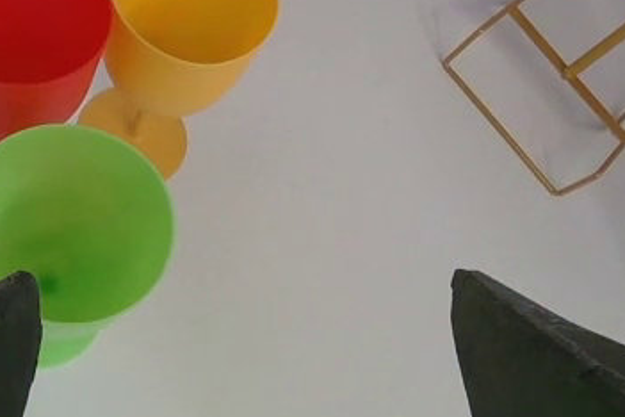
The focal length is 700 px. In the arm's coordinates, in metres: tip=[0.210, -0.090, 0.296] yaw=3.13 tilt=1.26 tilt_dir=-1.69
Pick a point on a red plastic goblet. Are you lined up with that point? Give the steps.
Red plastic goblet: pixel (9, 9)
Where the gripper would land if lowered straight down: (89, 404)
Gap right in the image ≈ -0.067 m
Gap up in the image ≈ 0.174 m
Image right, in the arm's axes = (cos(yaw), sin(yaw)) = (cos(3.13), sin(3.13)) = (-1.000, 0.012)
Image up, in the arm's axes = (-sin(yaw), cos(yaw)) = (-0.012, -1.000)
Move = gap right · image right + gap up · image up = -0.067 · (-1.000, 0.012) + 0.174 · (-0.012, -1.000) = (0.065, -0.175) m
Target = tip + move = (0.210, -0.090) + (0.065, -0.175) = (0.275, -0.265) m
Length of the move = √(0.065² + (-0.175)²) = 0.187 m
Lined up (within 0.02 m)? 0.187 ≥ 0.02, so no
